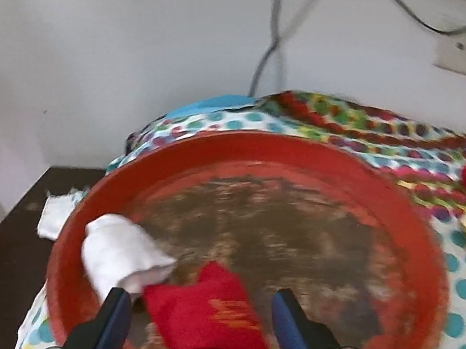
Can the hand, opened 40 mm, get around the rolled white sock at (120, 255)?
No

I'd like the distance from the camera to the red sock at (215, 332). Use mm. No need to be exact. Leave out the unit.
158

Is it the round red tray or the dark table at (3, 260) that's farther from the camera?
dark table

